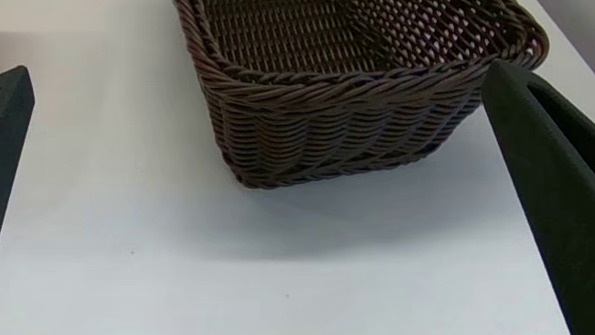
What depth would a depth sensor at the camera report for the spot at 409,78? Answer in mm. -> 295 mm or so.
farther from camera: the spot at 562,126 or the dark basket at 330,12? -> That would be the dark basket at 330,12.
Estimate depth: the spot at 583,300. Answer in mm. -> It's 97 mm away.
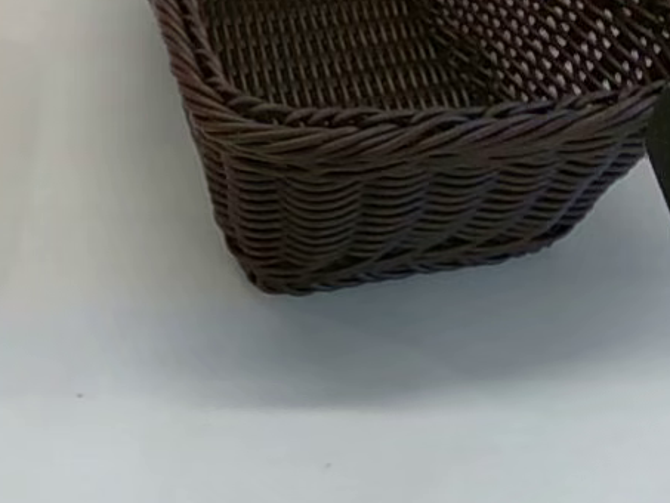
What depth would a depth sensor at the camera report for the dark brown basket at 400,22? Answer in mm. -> 481 mm or so.
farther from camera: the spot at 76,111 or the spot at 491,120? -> That would be the spot at 76,111.
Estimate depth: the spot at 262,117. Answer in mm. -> It's 280 mm away.
